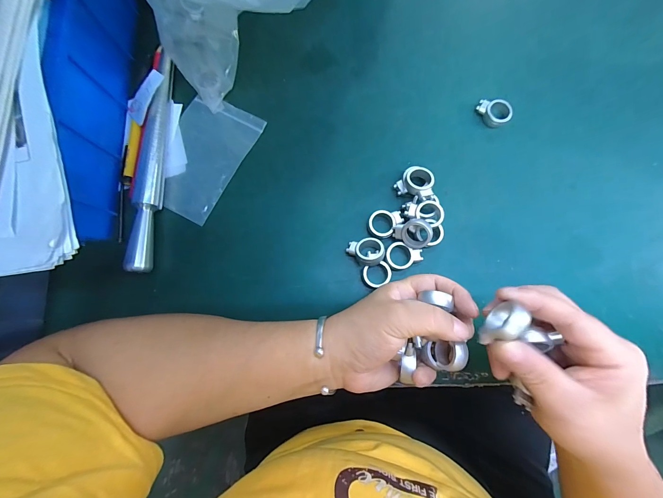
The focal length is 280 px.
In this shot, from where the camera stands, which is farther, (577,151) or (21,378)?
(577,151)

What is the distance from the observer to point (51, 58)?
19.9cm

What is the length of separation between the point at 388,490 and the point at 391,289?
135 mm

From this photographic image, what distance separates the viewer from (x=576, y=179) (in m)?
0.283

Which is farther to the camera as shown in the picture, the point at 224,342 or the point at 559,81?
the point at 559,81

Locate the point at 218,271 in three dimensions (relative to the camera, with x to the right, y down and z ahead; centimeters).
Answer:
(-10.9, 2.2, 26.9)

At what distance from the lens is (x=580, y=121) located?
0.294 m

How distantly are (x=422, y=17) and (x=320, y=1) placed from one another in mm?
115

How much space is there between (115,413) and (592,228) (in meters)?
0.420

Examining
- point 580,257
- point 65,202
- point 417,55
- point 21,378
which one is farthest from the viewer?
point 417,55

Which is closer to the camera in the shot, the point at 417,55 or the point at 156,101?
the point at 156,101

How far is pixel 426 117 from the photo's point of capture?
29.3 cm

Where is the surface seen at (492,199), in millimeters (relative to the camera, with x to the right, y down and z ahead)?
(160, -50, 278)

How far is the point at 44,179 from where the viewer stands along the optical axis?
17.0 cm

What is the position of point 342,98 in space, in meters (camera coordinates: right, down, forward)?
(0.012, -0.158, 0.294)

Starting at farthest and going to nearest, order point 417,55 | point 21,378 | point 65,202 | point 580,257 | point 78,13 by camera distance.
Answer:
point 417,55
point 580,257
point 78,13
point 65,202
point 21,378

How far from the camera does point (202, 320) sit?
21.9cm

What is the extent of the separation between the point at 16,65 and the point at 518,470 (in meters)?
0.567

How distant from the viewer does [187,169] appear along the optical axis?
277 mm

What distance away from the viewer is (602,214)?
28.0 centimetres

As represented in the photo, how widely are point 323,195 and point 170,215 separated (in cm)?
14.9

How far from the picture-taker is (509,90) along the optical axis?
0.974 ft

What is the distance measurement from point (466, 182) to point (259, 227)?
210 mm
